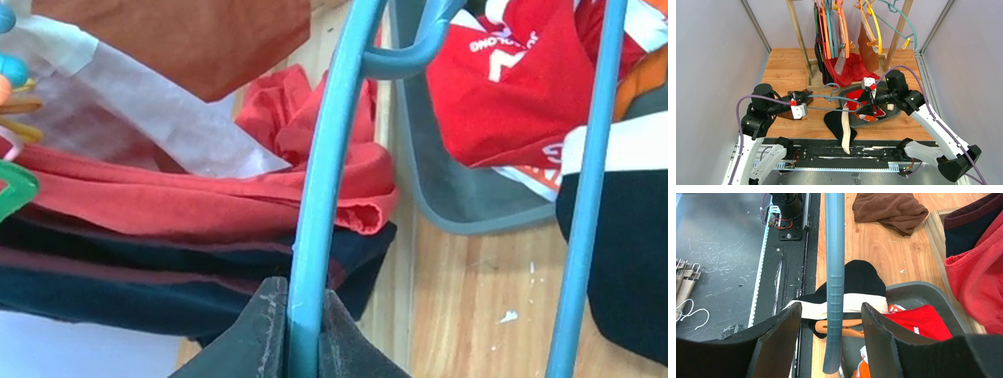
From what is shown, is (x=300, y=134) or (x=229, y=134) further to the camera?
(x=300, y=134)

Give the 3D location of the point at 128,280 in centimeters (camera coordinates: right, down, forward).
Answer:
(-12.4, 5.5, 34.0)

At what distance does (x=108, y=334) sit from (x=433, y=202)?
0.47 meters

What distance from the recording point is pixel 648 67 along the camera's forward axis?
0.43 metres

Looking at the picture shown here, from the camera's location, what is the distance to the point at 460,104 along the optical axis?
0.43m

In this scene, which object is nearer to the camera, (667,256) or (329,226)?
(329,226)

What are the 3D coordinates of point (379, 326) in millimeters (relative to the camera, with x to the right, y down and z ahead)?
(38, 118, 489)

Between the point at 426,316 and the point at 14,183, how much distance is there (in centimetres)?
36.8

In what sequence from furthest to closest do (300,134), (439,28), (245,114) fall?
(245,114) > (300,134) > (439,28)

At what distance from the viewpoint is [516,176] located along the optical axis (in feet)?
1.54

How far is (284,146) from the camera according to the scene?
0.65m

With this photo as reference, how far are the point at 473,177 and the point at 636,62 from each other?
0.507ft

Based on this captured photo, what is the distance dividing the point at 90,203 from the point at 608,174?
30.3cm

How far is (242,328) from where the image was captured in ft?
0.35

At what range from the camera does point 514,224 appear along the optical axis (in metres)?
0.41

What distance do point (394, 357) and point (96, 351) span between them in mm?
412

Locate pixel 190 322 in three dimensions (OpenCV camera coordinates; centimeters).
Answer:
(-10.9, 10.0, 42.3)

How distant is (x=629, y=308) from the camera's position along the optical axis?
36.3 cm

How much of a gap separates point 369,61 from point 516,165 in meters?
0.36

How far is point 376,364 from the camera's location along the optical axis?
0.09m

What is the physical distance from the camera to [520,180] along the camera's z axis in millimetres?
485

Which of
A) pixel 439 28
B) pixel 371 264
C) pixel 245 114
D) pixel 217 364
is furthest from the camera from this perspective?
pixel 245 114

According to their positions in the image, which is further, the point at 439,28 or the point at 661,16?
the point at 661,16
